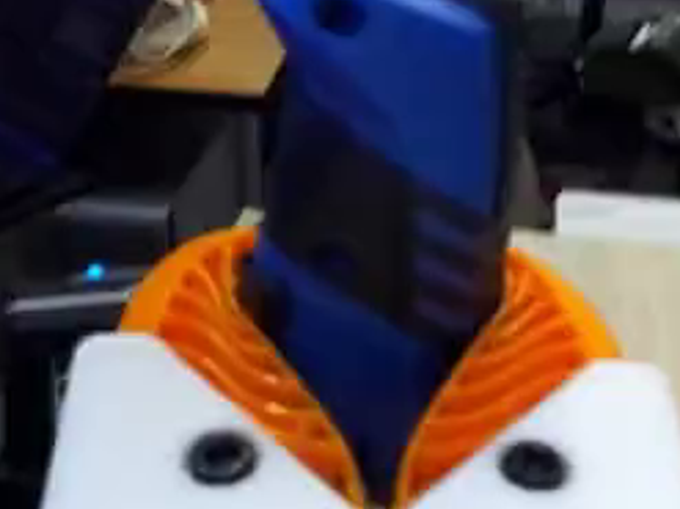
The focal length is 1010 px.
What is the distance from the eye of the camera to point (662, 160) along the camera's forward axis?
104.48 inches

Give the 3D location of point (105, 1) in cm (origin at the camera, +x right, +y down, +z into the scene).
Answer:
(-22.2, -24.1, 94.5)

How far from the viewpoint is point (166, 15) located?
1.432 metres

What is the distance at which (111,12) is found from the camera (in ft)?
3.070

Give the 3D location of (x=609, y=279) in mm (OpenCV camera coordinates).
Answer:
(223, 20, 835)

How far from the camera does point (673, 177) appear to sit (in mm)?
2603

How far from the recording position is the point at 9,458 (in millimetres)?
345

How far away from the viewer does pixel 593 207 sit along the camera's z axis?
1196 mm

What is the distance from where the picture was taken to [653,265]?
2.796 feet

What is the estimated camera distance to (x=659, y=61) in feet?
8.752

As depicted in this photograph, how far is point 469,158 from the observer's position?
14.9 cm
